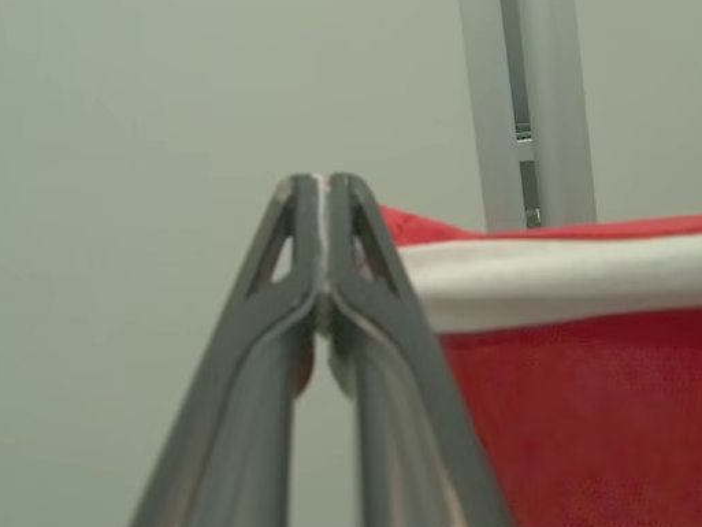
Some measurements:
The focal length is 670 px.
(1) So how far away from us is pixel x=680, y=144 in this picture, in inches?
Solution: approximately 19.4 inches
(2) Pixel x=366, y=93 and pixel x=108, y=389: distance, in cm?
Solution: approximately 26.7 centimetres
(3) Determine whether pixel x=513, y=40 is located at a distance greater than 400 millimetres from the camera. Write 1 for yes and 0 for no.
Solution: 1
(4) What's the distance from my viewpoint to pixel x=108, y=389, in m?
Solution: approximately 0.458 metres
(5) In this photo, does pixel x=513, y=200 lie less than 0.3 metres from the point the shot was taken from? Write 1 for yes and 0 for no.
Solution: 0
